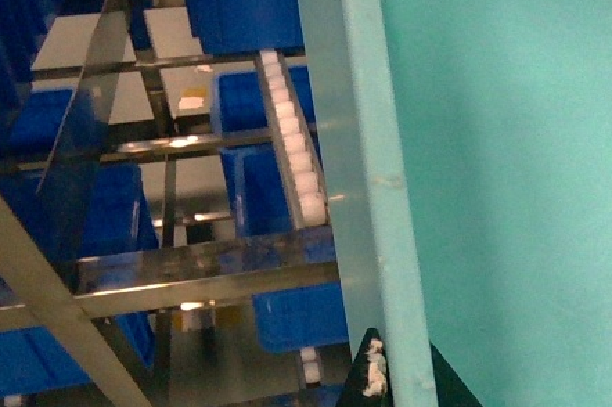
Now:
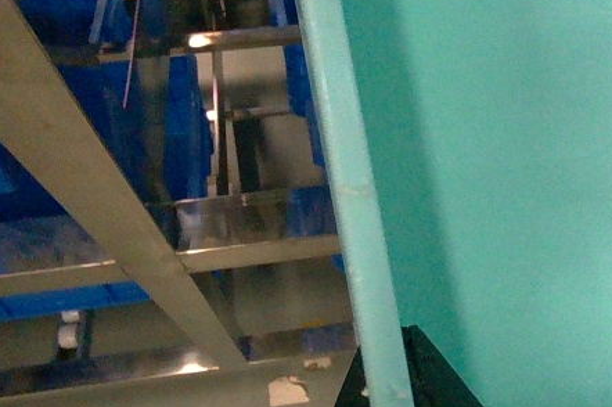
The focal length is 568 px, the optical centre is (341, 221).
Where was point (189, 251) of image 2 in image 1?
[85, 296]
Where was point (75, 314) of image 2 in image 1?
[17, 400]
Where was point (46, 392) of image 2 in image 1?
out of view
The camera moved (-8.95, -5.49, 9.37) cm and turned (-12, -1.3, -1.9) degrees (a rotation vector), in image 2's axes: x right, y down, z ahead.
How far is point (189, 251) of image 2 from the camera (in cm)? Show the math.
Match in image 1: (85, 296)
Lens distortion: small
With the camera's turn undone = (85, 296) rotated by (12, 1.3, 1.9) degrees = (101, 168)
Disparity in x = 101 − 189 = -88 px
Pixels from centre = 101 − 341 = -240 px
Depth = (focal length × move right − pixels from centre × move ahead) / disparity = (568 × (-8.95) − (-240) × 9.37) / (-88) = (-5083.6 − (-2248.8)) / (-88) = -2834.8 / (-88) = 32.2 cm
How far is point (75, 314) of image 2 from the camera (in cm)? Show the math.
Match in image 1: (17, 400)
Lens distortion: small
With the camera's turn undone = (17, 400) rotated by (12, 1.3, 1.9) degrees = (43, 264)
Disparity in y = 264 − 314 = -50 px
Pixels from centre = 264 − 221 = 43 px
Depth = (focal length × move down − pixels from centre × move ahead) / disparity = (568 × (-5.49) − 43 × 9.37) / (-50) = (-3118.32 − 402.91) / (-50) = -3521.23 / (-50) = 70.4 cm
